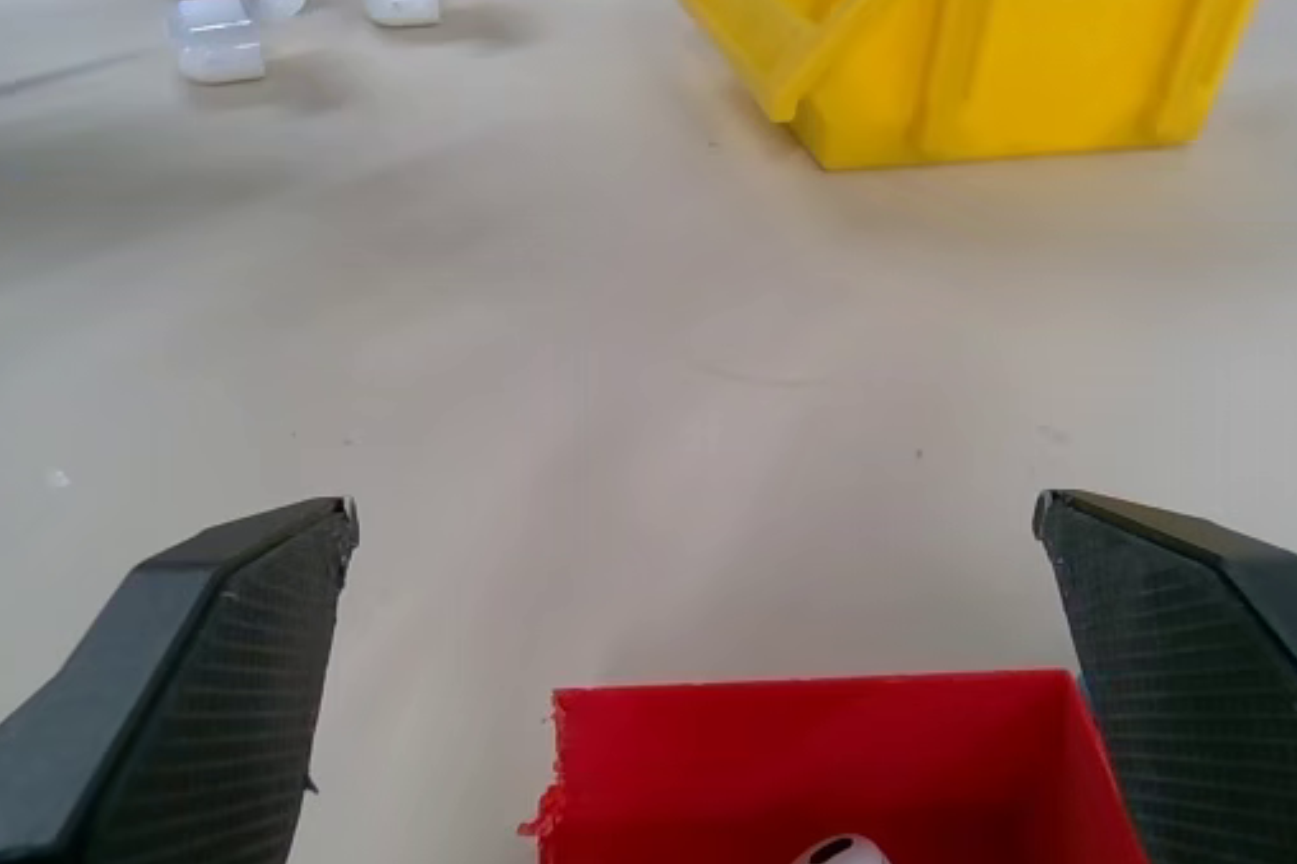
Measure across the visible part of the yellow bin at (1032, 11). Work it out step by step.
Actual size ≈ 19.0 cm
Opposite edges: (691, 11), (1249, 11)
Size in pixels = 1249 − 691 = 558 px
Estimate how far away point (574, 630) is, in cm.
18.9
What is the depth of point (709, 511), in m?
0.21
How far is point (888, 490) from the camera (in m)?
0.22
